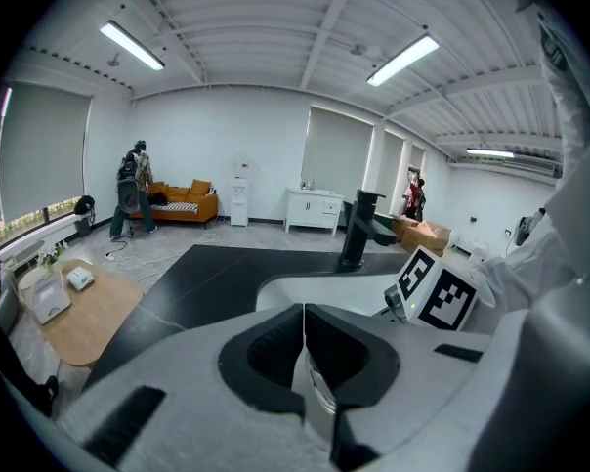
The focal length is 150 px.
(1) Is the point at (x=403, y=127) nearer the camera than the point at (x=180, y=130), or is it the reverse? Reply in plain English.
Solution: The point at (x=180, y=130), it seems.
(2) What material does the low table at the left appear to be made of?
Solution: Wood, or a wood-like material.
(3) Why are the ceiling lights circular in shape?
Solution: They are not circular; they are long and straight.
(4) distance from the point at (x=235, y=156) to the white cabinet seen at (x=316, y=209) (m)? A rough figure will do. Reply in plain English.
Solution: approx 1.7 m
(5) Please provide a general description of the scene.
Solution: The photograph shows a bright room with white walls, a ribbed white ceiling and long ceiling lights, viewed through a wide-angle lens. A gripper with dark jaws is in the foreground, in front of a dark tabletop. Farther back are people, seating, a low table and pale furniture along the walls.
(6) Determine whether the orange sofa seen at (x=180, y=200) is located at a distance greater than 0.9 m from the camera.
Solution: Yes.
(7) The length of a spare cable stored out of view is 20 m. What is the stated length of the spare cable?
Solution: 20 m.
